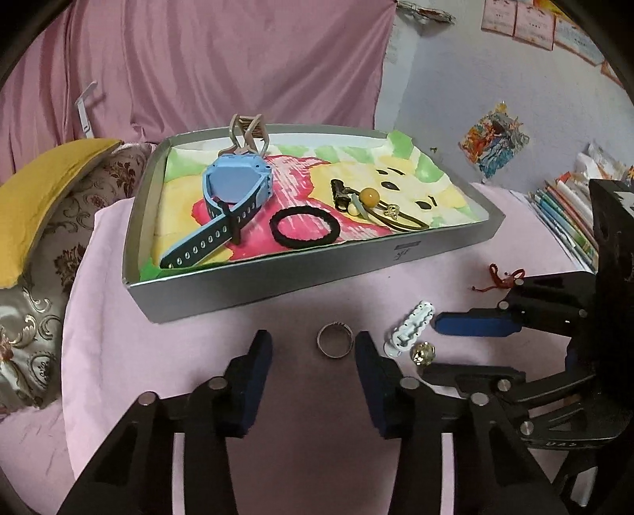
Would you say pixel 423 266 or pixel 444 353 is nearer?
pixel 444 353

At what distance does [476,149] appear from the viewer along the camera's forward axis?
2.764 ft

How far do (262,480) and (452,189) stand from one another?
353mm

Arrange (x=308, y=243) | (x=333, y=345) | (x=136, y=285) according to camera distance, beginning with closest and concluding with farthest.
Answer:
(x=136, y=285), (x=333, y=345), (x=308, y=243)

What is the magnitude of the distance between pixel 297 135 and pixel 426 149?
3.918 feet

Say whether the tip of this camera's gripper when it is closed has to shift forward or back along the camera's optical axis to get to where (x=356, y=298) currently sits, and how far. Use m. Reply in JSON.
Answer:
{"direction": "forward", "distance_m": 0.021}

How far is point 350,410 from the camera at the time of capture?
0.352 feet

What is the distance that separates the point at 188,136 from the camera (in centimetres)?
24.0

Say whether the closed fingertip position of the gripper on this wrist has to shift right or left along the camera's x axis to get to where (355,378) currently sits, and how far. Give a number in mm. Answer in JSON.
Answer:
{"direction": "right", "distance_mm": 22}

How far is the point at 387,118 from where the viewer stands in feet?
4.054

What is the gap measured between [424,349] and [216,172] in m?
0.192

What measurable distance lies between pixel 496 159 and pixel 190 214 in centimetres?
118.6

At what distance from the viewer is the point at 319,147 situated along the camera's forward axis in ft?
1.030

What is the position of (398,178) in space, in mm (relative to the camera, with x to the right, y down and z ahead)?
(110, -126, 283)

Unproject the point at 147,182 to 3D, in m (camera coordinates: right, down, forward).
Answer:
(-0.139, -0.079, 0.159)

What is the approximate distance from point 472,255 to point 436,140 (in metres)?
1.224

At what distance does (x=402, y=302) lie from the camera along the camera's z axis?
6.14 inches

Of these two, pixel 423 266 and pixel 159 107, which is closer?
pixel 423 266

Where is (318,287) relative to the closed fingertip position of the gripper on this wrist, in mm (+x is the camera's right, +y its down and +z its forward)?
(4, -28, 21)

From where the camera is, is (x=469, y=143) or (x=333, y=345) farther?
(x=469, y=143)

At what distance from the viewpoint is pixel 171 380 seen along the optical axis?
100 millimetres

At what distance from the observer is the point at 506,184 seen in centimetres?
75.6

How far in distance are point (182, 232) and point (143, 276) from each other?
0.256 feet

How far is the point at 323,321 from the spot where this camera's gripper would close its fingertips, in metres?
0.013

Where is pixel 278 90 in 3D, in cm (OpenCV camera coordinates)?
(-17.0, -90.5, 92.7)

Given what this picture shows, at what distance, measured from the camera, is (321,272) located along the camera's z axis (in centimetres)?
13.9

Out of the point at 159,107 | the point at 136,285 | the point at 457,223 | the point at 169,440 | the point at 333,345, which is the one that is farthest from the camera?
the point at 159,107
